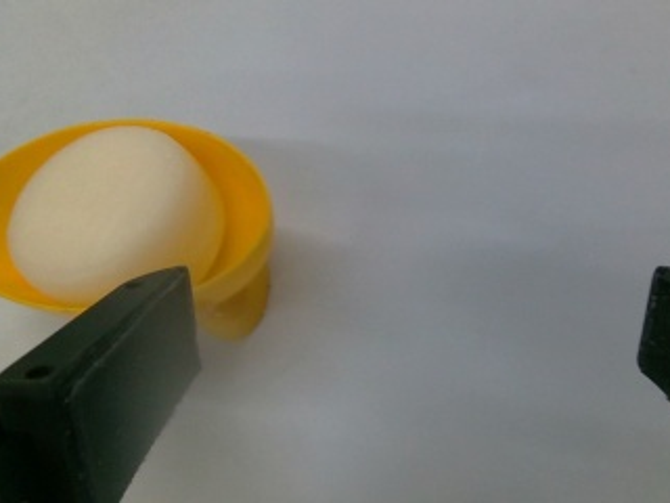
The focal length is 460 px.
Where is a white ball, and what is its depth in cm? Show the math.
Pixel: (118, 216)
Edges: (8, 235), (215, 190)
Size in the image = √((215 - 8)² + (235 - 190)²) = 212 px
True size ≈ 6.7 cm
Distance from the camera = focal length × true size / size in the image = 460 × 6.7 / 212 = 14.5 cm
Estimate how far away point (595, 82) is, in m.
0.210
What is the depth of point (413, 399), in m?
0.162
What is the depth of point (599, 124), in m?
0.199
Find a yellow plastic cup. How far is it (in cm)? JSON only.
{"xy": [231, 290], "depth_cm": 14.5}
